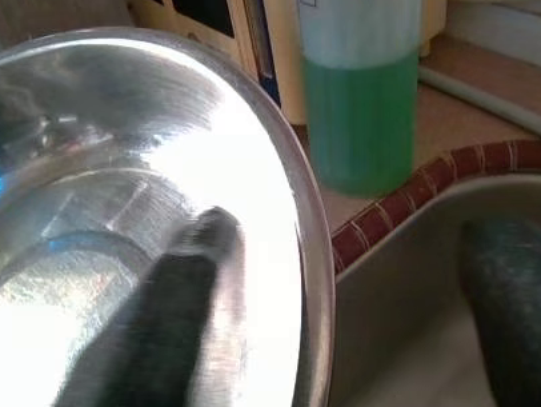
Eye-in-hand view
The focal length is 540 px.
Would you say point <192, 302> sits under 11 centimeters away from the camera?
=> Yep.
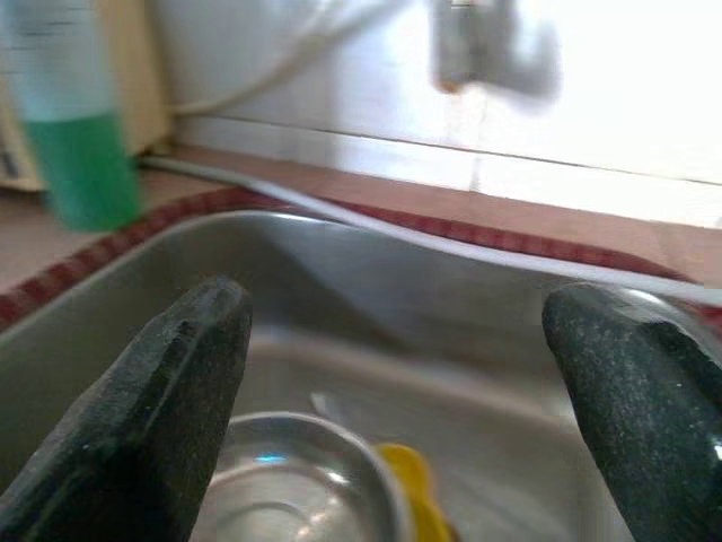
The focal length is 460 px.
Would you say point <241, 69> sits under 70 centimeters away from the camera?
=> Yep.
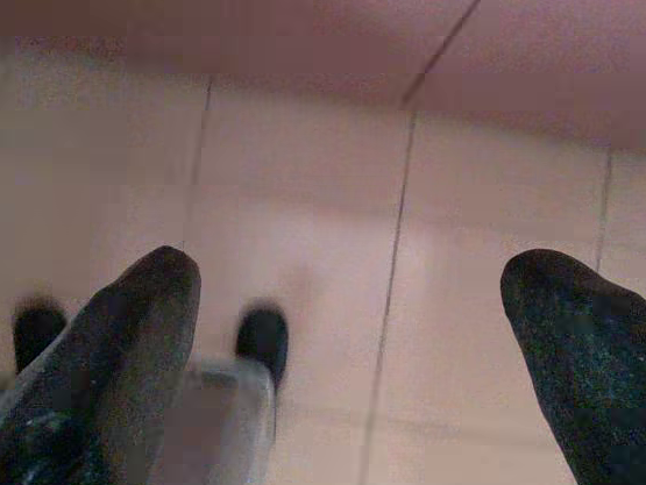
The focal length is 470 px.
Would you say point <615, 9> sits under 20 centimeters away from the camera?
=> Nope.
